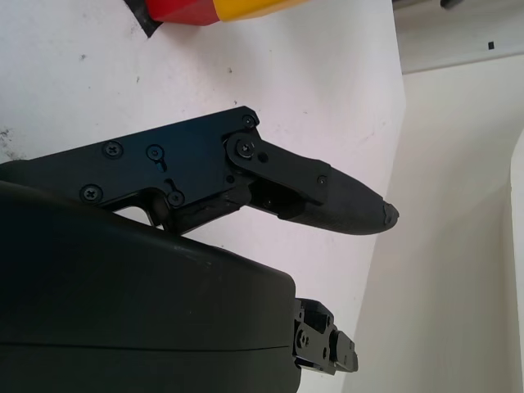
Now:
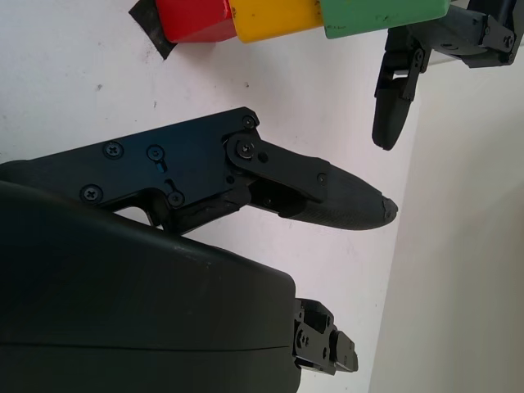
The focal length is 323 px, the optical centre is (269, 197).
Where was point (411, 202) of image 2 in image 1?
[394, 199]
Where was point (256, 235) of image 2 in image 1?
[236, 216]
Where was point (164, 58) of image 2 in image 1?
[149, 36]
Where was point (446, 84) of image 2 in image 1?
[431, 86]
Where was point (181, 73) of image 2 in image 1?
[165, 52]
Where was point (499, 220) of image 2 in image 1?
[477, 218]
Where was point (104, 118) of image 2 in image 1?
[87, 88]
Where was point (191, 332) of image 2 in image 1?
on the gripper
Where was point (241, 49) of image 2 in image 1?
[226, 34]
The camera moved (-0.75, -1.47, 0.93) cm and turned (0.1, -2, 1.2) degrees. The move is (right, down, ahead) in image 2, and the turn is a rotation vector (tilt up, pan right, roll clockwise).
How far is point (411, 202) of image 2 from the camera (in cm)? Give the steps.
Match in image 1: (394, 199)
Lens distortion: small
Without the rotation = (394, 199) rotated by (-0.1, 2, -1.2) degrees = (407, 197)
Parallax in y = 197 − 202 = -5 px, too small to triangulate
Depth ≈ 84.0 cm
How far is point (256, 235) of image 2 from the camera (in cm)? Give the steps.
Match in image 1: (236, 216)
Lens distortion: small
Without the rotation = (236, 216) rotated by (-0.1, 2, -1.2) degrees = (248, 217)
Parallax in y = 217 − 235 = -18 px
Pixels from centre = 217 − 197 = 20 px
Depth = (focal length × move down − pixels from centre × move ahead) ÷ parallax = (323 × (-1.47) − 20 × 0.93) ÷ (-18) = (-474.81 − 18.6) ÷ (-18) = -493.41 ÷ (-18) = 27.4 cm
